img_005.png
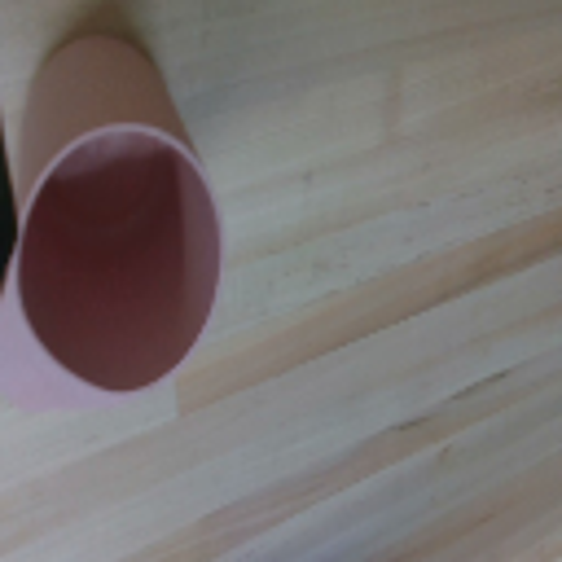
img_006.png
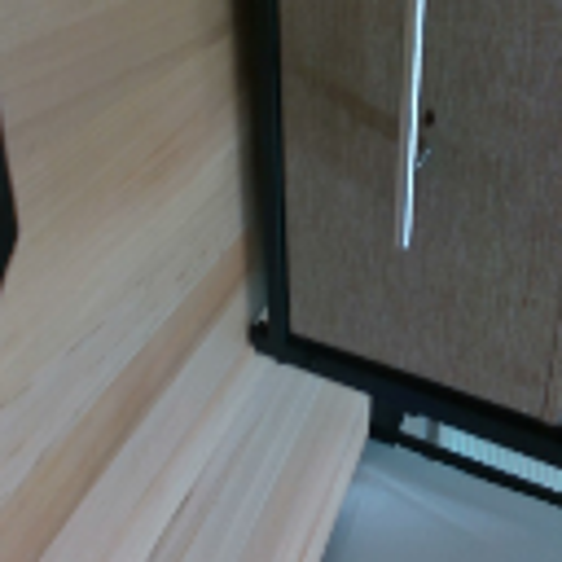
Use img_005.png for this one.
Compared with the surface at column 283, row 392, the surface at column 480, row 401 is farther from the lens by 77 mm.
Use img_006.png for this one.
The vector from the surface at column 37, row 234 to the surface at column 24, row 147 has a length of 29 mm.
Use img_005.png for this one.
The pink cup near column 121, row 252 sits 281 mm from the camera.
